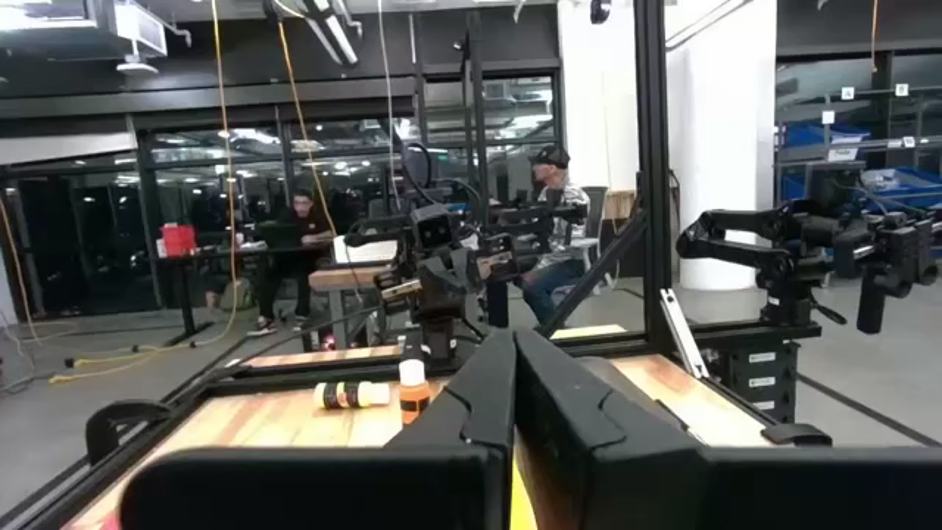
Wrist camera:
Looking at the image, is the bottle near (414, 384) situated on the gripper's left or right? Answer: left
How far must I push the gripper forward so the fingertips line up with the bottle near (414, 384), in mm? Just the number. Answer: 355
